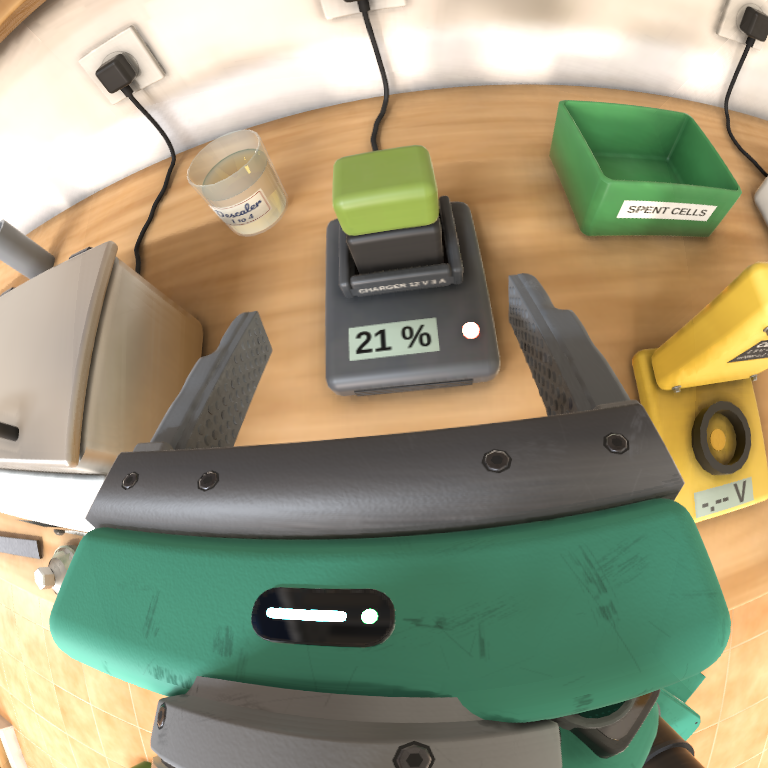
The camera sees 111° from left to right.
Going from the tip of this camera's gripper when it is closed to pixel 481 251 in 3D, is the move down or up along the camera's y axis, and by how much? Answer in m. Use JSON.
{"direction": "up", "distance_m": 0.081}

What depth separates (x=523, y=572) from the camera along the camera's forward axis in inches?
1.73

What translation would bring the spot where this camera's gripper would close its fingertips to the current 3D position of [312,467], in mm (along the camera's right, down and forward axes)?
(-12, 41, -85)

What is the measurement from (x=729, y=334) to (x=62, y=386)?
365 millimetres

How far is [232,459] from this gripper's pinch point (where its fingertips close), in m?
0.10

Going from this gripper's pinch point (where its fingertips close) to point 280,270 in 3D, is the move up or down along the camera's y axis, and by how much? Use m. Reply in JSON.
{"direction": "up", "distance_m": 0.073}

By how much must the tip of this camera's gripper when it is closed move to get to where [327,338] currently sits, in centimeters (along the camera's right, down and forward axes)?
(-3.9, -0.5, 12.5)

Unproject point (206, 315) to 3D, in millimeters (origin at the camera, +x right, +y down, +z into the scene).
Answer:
(-162, -63, 334)

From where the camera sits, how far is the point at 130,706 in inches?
39.67

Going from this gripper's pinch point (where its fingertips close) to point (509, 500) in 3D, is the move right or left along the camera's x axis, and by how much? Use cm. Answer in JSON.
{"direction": "right", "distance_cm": 1.9}

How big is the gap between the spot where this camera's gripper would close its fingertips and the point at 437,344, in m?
0.11

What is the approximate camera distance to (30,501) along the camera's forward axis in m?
0.21

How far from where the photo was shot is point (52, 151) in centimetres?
35.7

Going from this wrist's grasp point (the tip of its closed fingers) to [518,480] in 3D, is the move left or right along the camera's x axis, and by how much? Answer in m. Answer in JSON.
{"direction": "right", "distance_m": 0.021}

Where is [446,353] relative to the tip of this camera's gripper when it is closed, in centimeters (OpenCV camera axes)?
(4.1, 0.8, 10.4)

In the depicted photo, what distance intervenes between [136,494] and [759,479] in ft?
1.17

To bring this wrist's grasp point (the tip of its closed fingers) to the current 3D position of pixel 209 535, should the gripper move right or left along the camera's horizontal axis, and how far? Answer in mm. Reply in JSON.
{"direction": "left", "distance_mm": 29}

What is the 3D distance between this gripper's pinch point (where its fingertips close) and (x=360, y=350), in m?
0.12

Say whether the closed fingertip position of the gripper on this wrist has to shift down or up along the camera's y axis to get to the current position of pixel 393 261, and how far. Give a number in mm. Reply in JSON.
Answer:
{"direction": "up", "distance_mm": 54}

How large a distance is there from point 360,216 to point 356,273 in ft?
0.24
